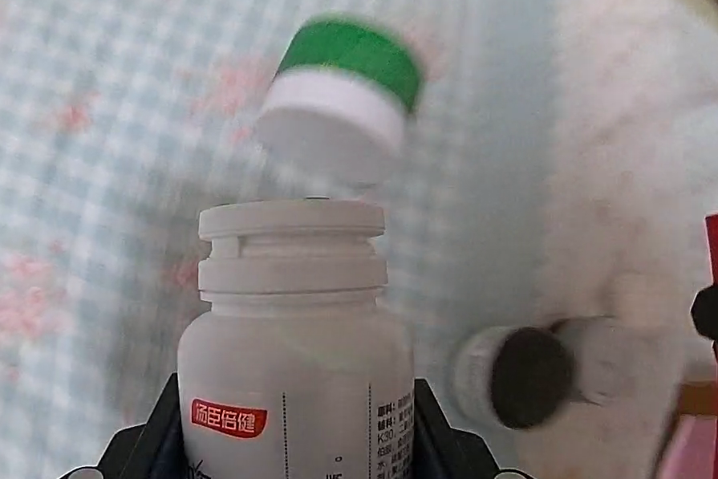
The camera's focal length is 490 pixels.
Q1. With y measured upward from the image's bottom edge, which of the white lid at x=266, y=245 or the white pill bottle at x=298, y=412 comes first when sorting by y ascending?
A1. the white pill bottle

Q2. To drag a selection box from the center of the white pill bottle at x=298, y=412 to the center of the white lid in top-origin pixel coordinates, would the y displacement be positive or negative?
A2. negative

